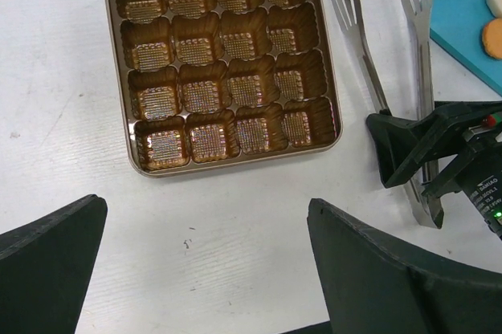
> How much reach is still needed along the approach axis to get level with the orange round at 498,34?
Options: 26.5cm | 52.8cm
26.5cm
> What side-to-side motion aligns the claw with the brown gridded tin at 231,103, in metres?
Right 0.018m.
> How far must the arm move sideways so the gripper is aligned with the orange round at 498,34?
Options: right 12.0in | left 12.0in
right 12.0in
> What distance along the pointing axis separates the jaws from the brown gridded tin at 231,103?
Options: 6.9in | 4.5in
6.9in
